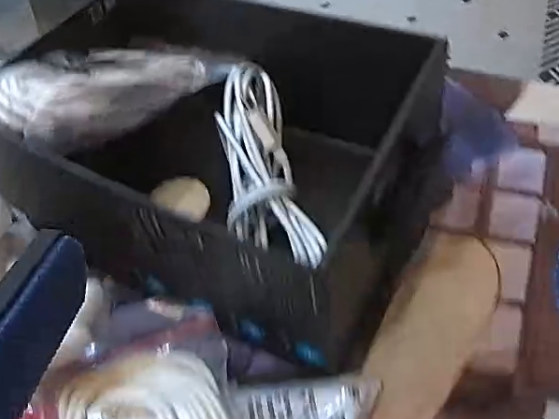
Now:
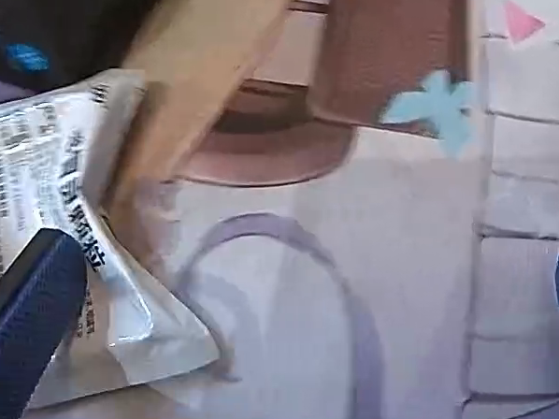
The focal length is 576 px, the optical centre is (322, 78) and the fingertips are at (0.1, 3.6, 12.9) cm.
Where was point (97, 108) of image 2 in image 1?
[354, 402]
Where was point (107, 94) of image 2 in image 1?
[360, 394]
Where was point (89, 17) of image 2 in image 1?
[346, 318]
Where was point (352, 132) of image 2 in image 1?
[544, 405]
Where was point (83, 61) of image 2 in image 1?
[340, 351]
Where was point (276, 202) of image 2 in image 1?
out of view
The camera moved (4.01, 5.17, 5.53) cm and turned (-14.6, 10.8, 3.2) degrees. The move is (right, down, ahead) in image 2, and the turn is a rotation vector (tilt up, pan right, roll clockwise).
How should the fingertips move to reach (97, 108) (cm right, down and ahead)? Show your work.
Match in image 1: (354, 402)
Lens distortion: too large to triangulate
Depth ≈ 13.4 cm
Right of the camera ≈ -5.5 cm
Down from the camera ≈ 0.7 cm
From the fingertips = (right, down, depth) − fingertips = (-5.5, 0.7, 13.4) − (0.1, 3.6, 12.9) = (-5.6, -2.9, 0.5) cm
Would closing now pinch that exact spot? no
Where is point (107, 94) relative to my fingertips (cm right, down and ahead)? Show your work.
Match in image 1: (360, 394)
Lens distortion: too large to triangulate
Depth ≈ 13.8 cm
Right of the camera ≈ -5.4 cm
Down from the camera ≈ 0.4 cm
From the fingertips = (right, down, depth) − fingertips = (-5.4, 0.4, 13.8) − (0.1, 3.6, 12.9) = (-5.5, -3.2, 0.9) cm
Would closing now pinch that exact spot? no
